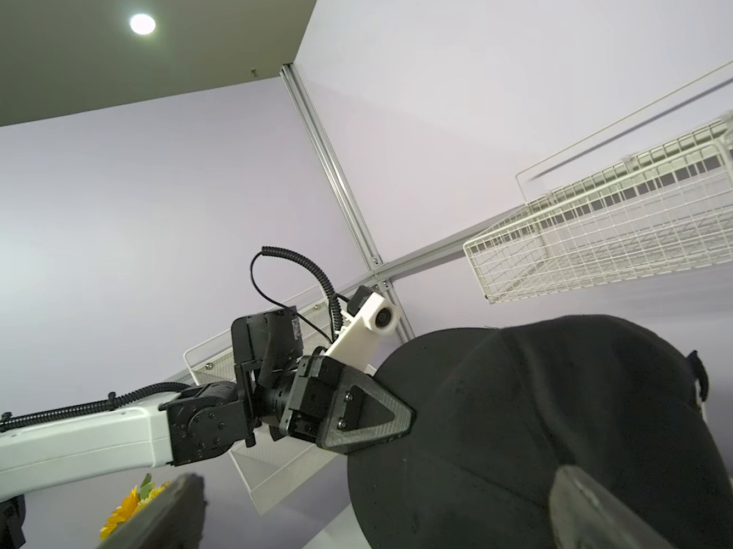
### Could you estimate how far the spot at pixel (151, 524) is from the camera? No need to be exact. Tell me briefly.
About 0.08 m from the camera.

### Could you estimate how far the spot at pixel (397, 29) is from the camera? No need to be exact. Tell me briefly.
About 0.64 m from the camera.

### Could you estimate how far the spot at pixel (195, 533) is from the camera? No need to be exact. Tell me briefly.
About 0.09 m from the camera.

### Could you estimate how far the spot at pixel (140, 244) is from the camera? No need to be exact. Tell me briefly.
About 0.76 m from the camera.

### Could you estimate how far the spot at pixel (202, 122) is from the camera? No need to be exact. Tell me briefly.
About 0.85 m from the camera.

### Could you estimate how far the spot at pixel (174, 192) is from the camera? No need to be exact. Tell me briefly.
About 0.80 m from the camera.

